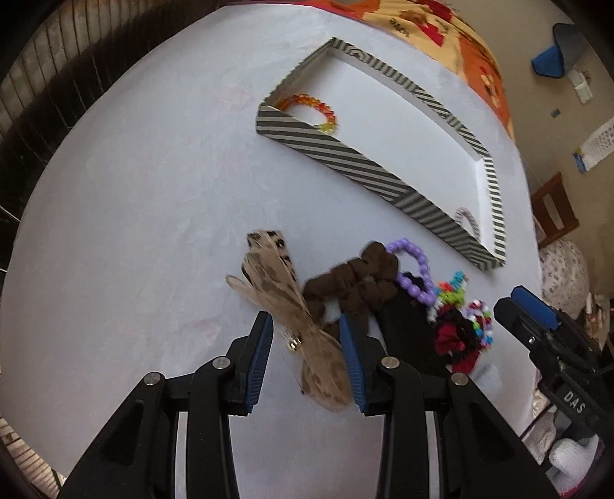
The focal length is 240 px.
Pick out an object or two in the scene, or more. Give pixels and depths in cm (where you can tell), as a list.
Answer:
- striped tray (338, 147): 17.6 cm
- orange bead bracelet (311, 110)
- purple bead bracelet (416, 271)
- pale pink bracelet (468, 215)
- leopard-print bow (291, 307): 13.5 cm
- brown scrunchie (352, 285): 16.0 cm

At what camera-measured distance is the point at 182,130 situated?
0.166 meters

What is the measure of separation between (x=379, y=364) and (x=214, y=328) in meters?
0.111

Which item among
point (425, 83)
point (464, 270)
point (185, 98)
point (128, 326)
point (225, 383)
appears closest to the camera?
point (225, 383)

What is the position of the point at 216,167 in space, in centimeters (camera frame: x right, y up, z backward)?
(-7.2, 7.2, -16.9)

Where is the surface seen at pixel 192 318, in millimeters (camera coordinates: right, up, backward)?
(-76, -40, -140)

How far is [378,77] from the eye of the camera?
269 millimetres

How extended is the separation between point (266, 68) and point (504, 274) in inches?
17.98

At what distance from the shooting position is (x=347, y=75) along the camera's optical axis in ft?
0.839

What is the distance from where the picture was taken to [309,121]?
0.210 metres

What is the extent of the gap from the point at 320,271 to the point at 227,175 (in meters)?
0.105

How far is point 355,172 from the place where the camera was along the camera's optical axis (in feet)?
0.644

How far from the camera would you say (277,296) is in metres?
0.134

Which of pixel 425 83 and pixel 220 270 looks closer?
pixel 220 270

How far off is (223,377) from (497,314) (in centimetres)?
17.0

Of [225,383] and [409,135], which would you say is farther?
[409,135]

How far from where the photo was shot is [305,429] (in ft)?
0.474

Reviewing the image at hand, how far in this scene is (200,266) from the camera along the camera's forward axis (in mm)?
150
